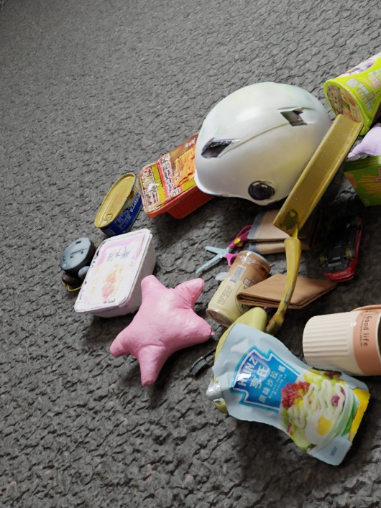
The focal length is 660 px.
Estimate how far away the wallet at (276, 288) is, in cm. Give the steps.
Edge pixels: (237, 298), (335, 283)
Real size ≈ 14.6 cm
Apparent size = √((335 − 237)² + (298 − 283)²) = 99 px
Depth = focal length × real size / apparent size = 660 × 14.6 / 99 = 97.3 cm
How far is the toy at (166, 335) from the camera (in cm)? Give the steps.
Edge pixels: (150, 275), (150, 385)
Real size ≈ 17.8 cm
Apparent size = 385 − 275 = 110 px
Depth = focal length × real size / apparent size = 660 × 17.8 / 110 = 106.8 cm
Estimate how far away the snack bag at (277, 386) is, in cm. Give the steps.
Edge pixels: (215, 358), (358, 429)
Real size ≈ 19.5 cm
Apparent size = √((358 − 215)² + (429 − 358)²) = 160 px
Depth = focal length × real size / apparent size = 660 × 19.5 / 160 = 80.4 cm
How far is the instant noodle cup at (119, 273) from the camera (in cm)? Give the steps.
Edge pixels: (139, 229), (104, 317)
Real size ≈ 17.7 cm
Apparent size = √((139 − 104)² + (317 − 229)²) = 95 px
Depth = focal length × real size / apparent size = 660 × 17.7 / 95 = 123.0 cm
